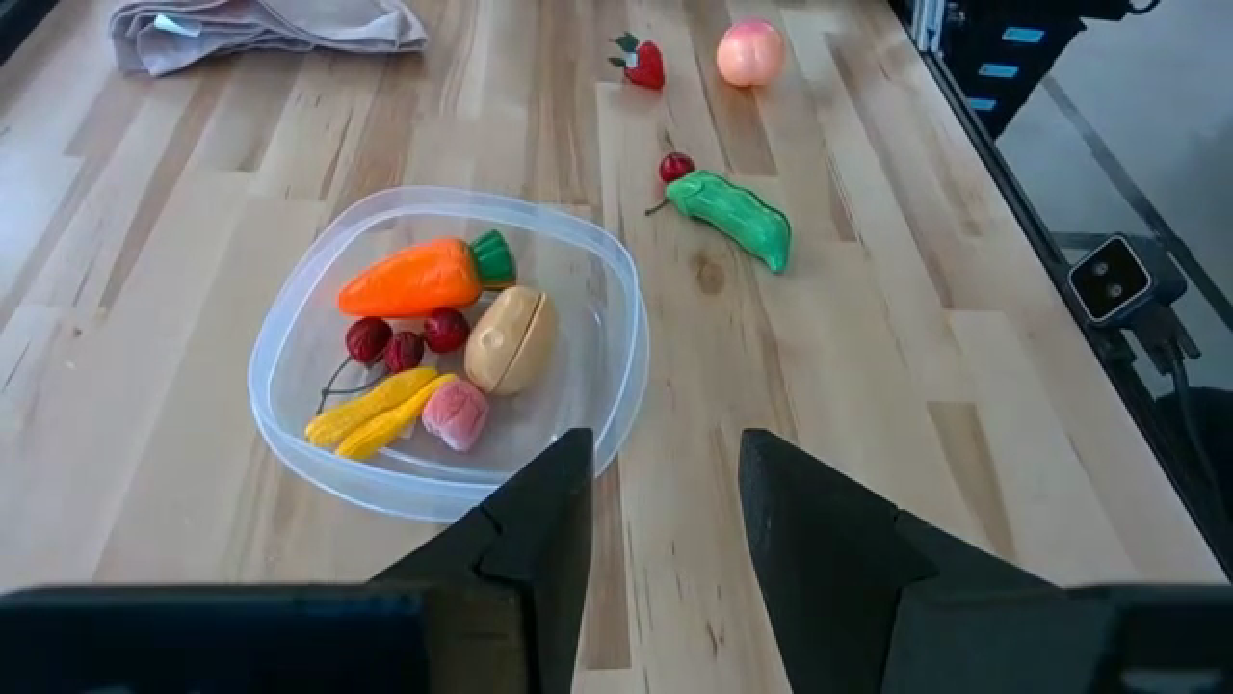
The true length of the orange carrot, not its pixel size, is 90 millimeters.
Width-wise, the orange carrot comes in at 37 millimeters.
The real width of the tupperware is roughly 210 millimeters.
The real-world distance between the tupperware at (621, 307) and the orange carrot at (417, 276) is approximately 118 millimeters.
